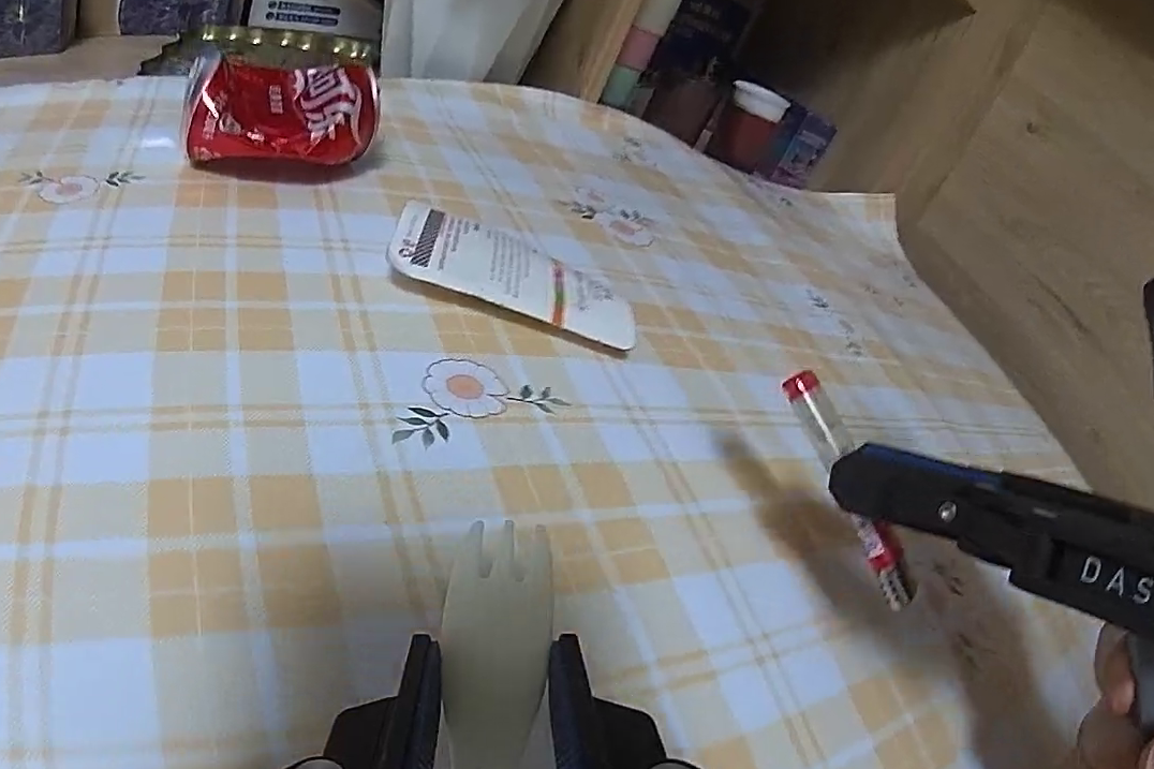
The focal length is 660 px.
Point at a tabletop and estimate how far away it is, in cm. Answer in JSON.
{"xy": [64, 434], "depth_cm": 16.7}
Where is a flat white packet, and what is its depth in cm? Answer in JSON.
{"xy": [511, 274], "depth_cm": 27.0}
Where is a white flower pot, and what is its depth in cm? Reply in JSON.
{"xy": [461, 0], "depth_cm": 42.4}
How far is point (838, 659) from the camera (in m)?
0.208
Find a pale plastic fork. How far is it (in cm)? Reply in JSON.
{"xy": [483, 703], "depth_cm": 12.3}
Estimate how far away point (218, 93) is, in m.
0.251
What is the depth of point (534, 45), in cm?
49.7
